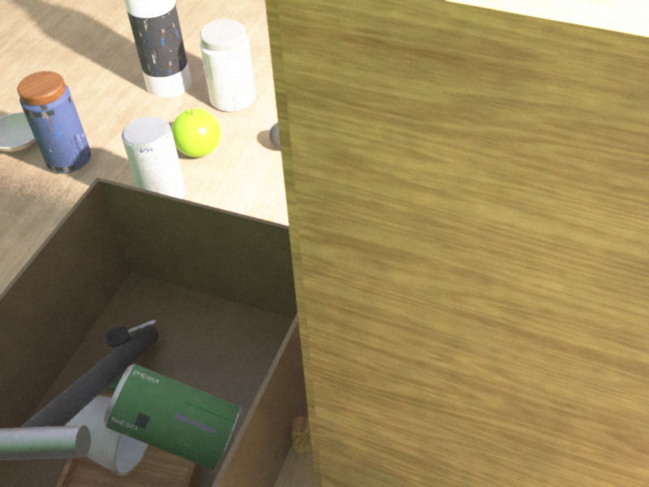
In camera coordinates, the hammer at (x=67, y=405) has a depth of 70cm.
The camera sees the spot at (x=198, y=239) at a depth of 89cm.
Looking through the camera, the cylinder at (x=301, y=434) is about 79cm away.
From the look of it, the can at (x=173, y=417) is 71cm from the camera.
From the look of it, the key at (x=123, y=334) is 86cm from the camera.
From the can at (x=173, y=417) to the cylinder at (x=301, y=434) it is 15cm.
Between the spot at (x=565, y=463) and the spot at (x=131, y=241), the nearer to the camera turns out to be the spot at (x=565, y=463).
The camera depth at the spot at (x=120, y=456) is 81cm.
